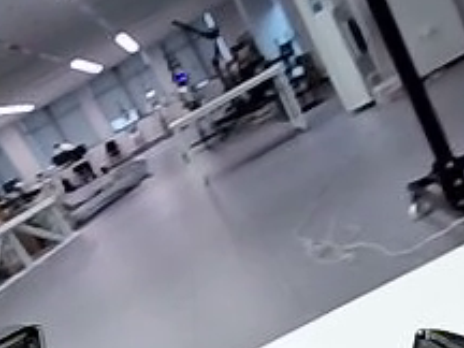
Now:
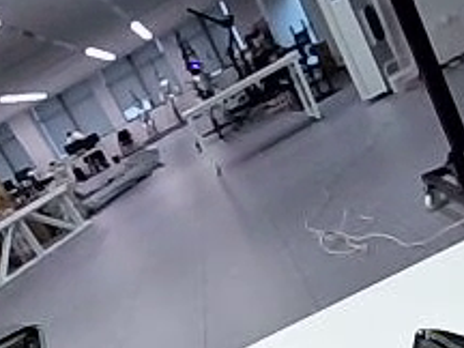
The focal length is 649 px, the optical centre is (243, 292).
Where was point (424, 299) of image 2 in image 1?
[407, 313]
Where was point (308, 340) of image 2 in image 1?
out of view
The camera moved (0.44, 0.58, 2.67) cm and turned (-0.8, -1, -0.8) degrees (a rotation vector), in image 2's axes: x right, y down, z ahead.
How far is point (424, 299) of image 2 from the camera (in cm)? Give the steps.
Match in image 1: (407, 313)
Lens distortion: small
Without the rotation = (407, 313) rotated by (0.8, 1, 0.8) degrees = (419, 306)
Parallax in y = 306 − 299 = 7 px, too small to triangulate
Depth ≈ 45.8 cm
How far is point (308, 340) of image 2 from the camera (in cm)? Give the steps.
Match in image 1: out of view, so can't triangulate
Depth ≈ 48.8 cm
